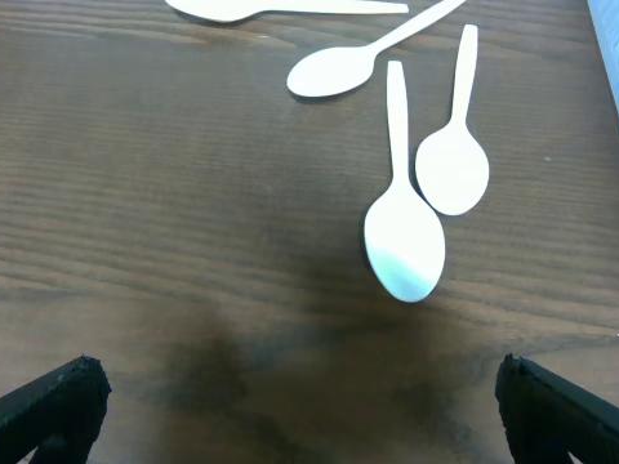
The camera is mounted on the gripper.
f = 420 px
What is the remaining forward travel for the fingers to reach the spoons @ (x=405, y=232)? ~112 millimeters
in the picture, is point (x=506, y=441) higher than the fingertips No
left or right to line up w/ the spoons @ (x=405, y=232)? Right
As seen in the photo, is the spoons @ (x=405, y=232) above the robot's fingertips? Yes
